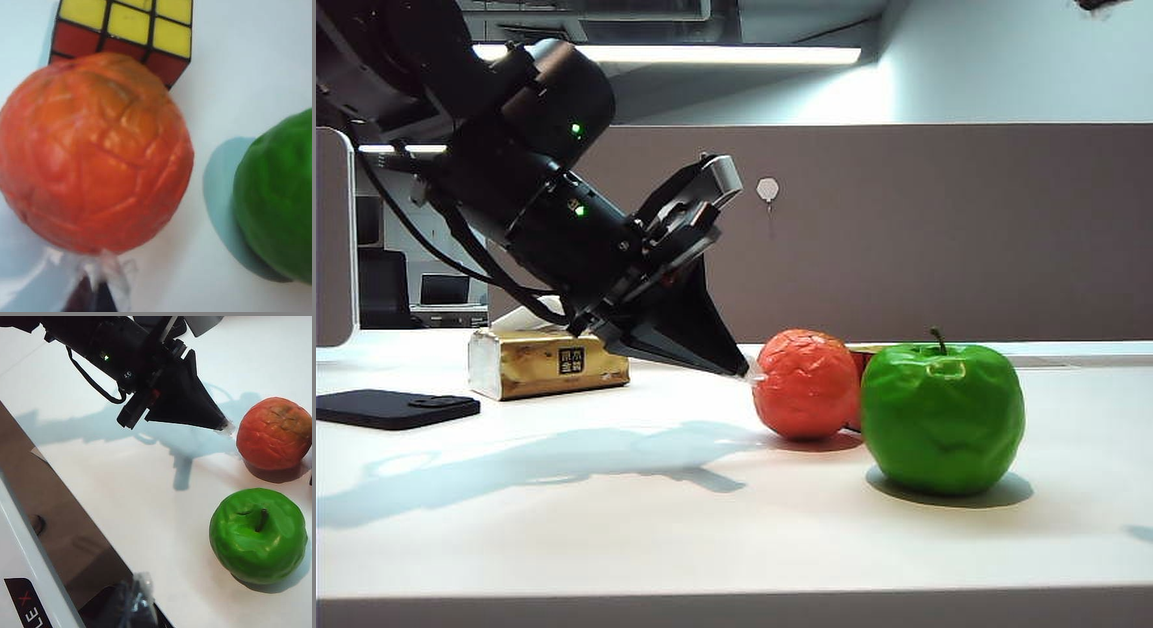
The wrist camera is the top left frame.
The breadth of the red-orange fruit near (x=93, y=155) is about 66 mm.
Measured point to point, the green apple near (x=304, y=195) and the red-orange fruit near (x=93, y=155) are 86 mm apart.
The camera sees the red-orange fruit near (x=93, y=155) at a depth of 98 mm.
